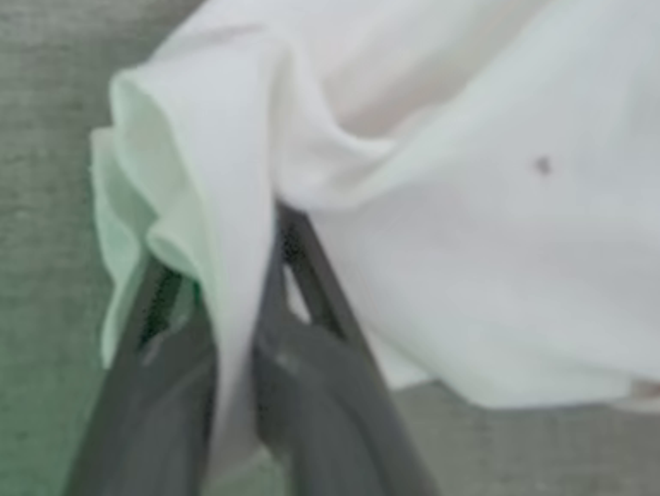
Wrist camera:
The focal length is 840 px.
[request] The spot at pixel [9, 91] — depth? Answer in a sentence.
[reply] The camera's distance to the spot at pixel [9, 91] comes out to 9.9 centimeters.
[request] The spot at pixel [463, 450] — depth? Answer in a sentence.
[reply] The camera's distance to the spot at pixel [463, 450] comes out to 12.6 centimeters.
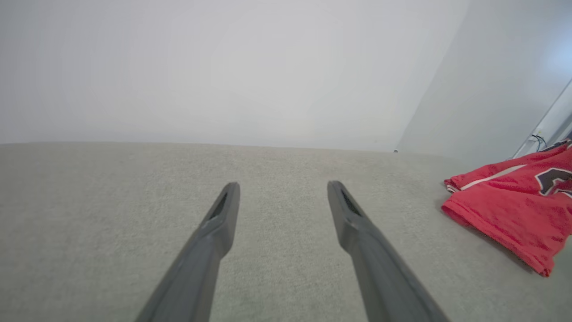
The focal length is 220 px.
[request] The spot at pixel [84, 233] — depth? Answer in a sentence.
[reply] The camera's distance to the spot at pixel [84, 233] comes out to 19.3 centimeters.
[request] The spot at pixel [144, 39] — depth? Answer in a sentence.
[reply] The camera's distance to the spot at pixel [144, 39] comes out to 40.3 centimeters.
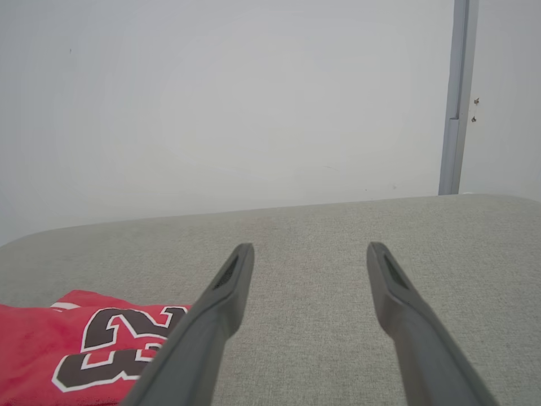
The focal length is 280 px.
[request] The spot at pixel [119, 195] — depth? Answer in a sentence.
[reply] The camera's distance to the spot at pixel [119, 195] comes out to 78.4 centimeters.
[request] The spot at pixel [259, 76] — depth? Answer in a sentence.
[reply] The camera's distance to the spot at pixel [259, 76] comes out to 58.8 centimeters.
